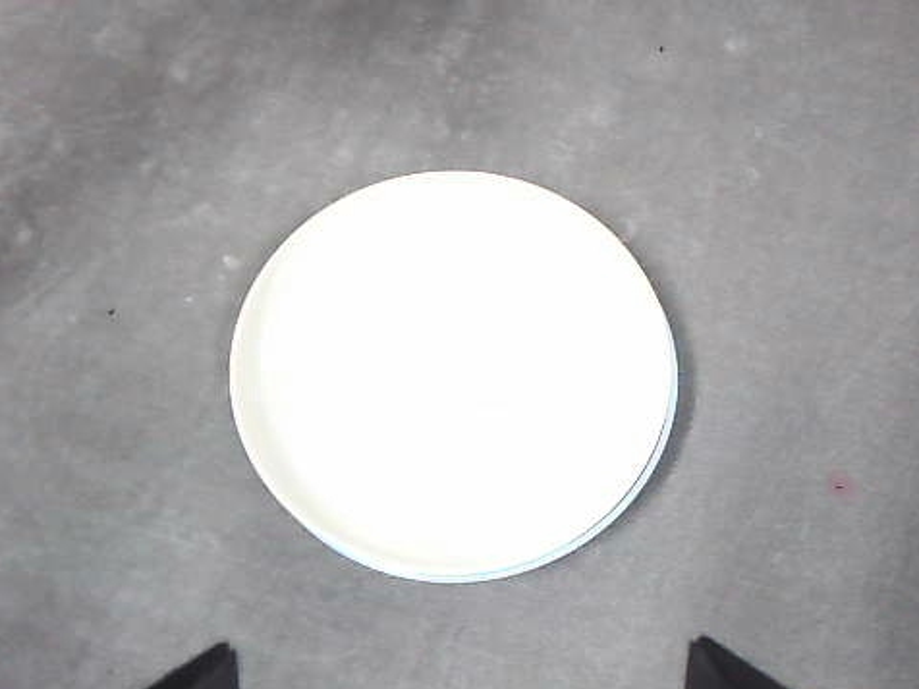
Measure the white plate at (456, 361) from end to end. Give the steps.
True span ≈ 20.5 cm
Edge pixels: (258, 473), (645, 280)
Apparent span = sqrt((645 - 258)^2 + (473 - 280)^2) = 432 px
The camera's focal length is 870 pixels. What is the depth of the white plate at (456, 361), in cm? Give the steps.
Distance from the camera = focal length * true span / apparent span = 870 * 20.5 / 432 = 41.3 cm
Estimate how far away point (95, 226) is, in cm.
48.6
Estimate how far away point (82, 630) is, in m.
0.399
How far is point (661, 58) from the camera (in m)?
0.496
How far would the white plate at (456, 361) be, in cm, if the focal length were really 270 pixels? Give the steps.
Distance from the camera = focal length * true span / apparent span = 270 * 20.5 / 432 = 12.8 cm
